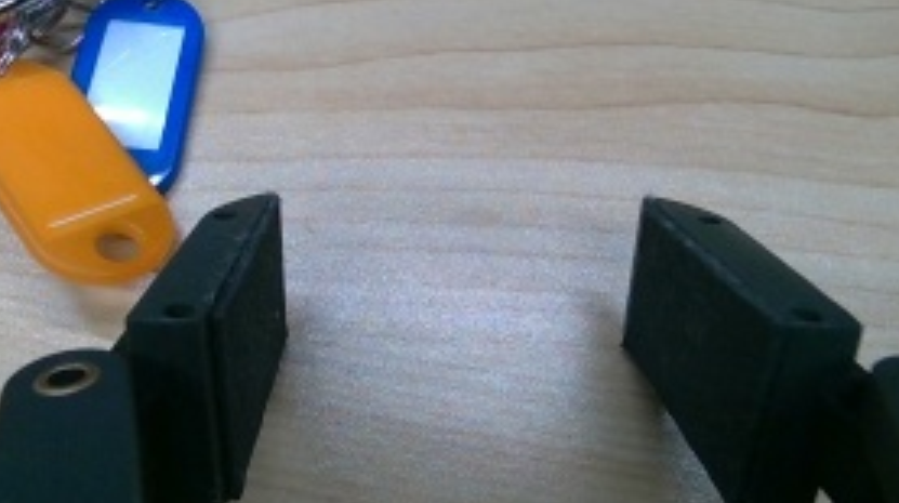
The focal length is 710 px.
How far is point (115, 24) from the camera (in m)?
0.133
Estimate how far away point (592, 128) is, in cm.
13.0
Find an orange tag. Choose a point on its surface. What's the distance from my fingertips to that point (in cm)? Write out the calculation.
Where the fingertips would meet: at (457, 268), depth ~ 11.2 cm
Orange tag: at (86, 209), depth ~ 10.7 cm
Ahead = object depth - fingertip depth = 10.7 - 11.2 = -0.5 cm
Right of the fingertips ~ -5.7 cm
Down from the fingertips ~ -0.9 cm
Straight-line distance = sqrt(ahead**2 + right**2 + down**2) = sqrt((-0.5)**2 + (-5.7)**2 + (-0.9)**2) = 5.8 cm
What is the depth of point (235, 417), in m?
0.073
